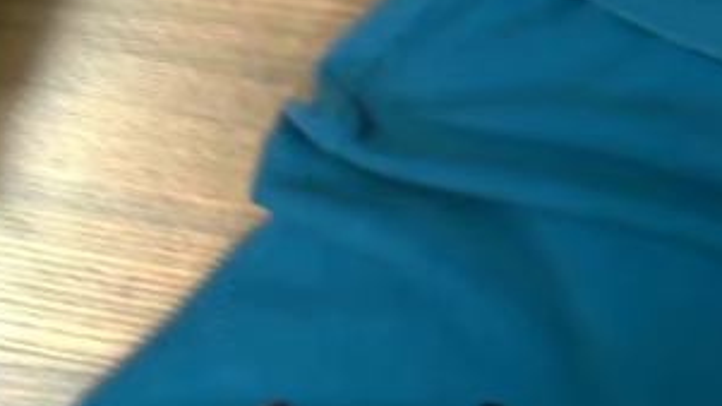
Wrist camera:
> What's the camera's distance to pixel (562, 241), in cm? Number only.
25.9
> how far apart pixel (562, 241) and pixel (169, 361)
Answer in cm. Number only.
13.4
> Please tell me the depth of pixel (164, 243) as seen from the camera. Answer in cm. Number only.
25.5
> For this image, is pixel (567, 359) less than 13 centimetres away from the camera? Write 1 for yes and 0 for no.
0
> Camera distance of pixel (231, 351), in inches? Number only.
10.1
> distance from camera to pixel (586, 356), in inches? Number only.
10.4
